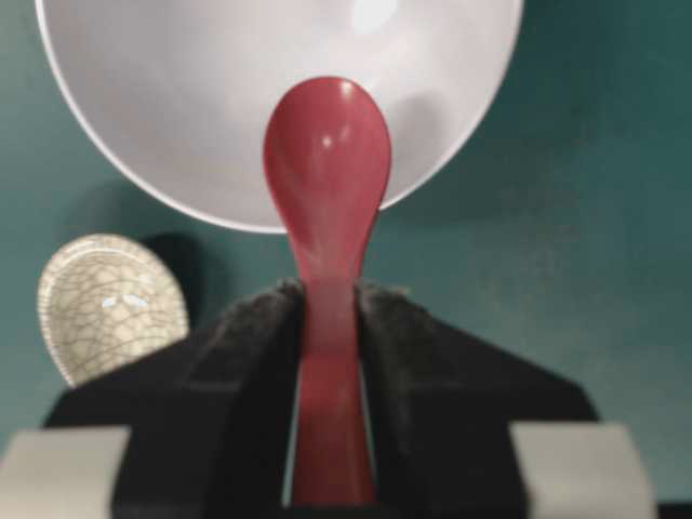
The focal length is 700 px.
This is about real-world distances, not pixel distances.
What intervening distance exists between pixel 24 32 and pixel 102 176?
0.069 m

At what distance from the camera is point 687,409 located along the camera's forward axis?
1.046 ft

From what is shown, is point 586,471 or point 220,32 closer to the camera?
point 586,471

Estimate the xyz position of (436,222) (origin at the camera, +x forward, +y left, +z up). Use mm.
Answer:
(309, -42, 21)

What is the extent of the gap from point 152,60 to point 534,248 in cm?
17.6

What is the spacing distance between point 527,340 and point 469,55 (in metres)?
0.137

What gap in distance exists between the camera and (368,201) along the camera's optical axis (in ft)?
0.572

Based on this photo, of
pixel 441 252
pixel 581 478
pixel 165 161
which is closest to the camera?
pixel 581 478

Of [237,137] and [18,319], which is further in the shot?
[18,319]

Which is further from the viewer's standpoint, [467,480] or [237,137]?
[237,137]

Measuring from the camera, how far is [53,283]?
30.7 centimetres

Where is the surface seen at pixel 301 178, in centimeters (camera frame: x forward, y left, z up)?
(17.7, 1.0, 2.3)

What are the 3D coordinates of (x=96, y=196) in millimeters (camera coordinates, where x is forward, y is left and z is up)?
(322, 112, 34)

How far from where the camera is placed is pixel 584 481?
7.0 cm

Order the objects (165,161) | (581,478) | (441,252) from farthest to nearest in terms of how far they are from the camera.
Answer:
(441,252) > (165,161) > (581,478)

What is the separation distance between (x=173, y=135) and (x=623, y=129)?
7.16 inches

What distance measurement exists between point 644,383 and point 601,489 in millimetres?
274

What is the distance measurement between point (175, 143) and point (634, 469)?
0.741 ft

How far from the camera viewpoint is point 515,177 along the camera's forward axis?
300 mm

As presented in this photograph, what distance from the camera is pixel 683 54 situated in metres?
0.280

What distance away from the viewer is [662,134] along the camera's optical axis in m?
0.289

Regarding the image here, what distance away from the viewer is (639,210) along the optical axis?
11.74 inches

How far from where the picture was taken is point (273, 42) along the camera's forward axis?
285mm
